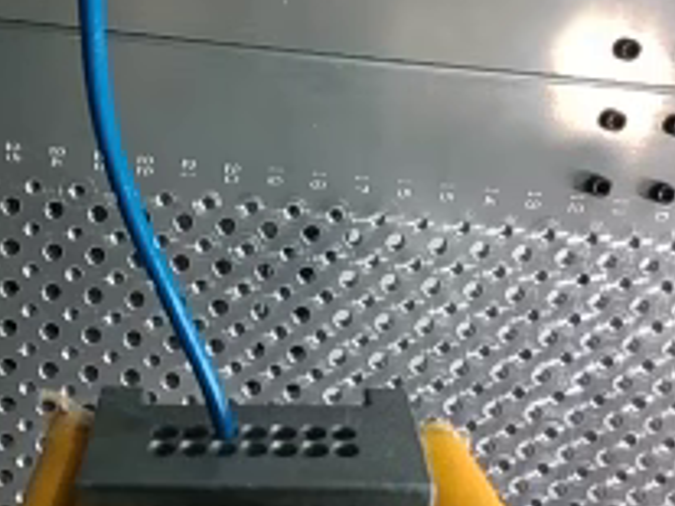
Q1. Work out how far the point at (565, 275) is from the camera's viewpoint. I need it in centimetres. Write numbers in words.
A1. Forty-eight centimetres.

Q2. distance from camera to the point at (494, 210) (centimetres)? Write numbers in words.
A2. Forty-six centimetres.

Q3. Is the point at (272, 239) less than 30 centimetres away from where the picture was taken?
A3. Nope.

Q4. Find the distance between the point at (546, 102) and the camera. I need it in centimetres. Write numbers in words.
A4. Forty-five centimetres.

Q5. How far from the point at (73, 155) is the point at (546, 102) (centimetres)? Write numbers in words.
A5. Twenty-one centimetres.

Q6. So how far is the point at (379, 194) from the point at (614, 285) (centimetres)? Write numbers in words.
A6. Twelve centimetres.

Q7. I'd like the distance from the camera to the point at (73, 155). I need it in centimetres. Write numbers in words.
A7. Forty-four centimetres.

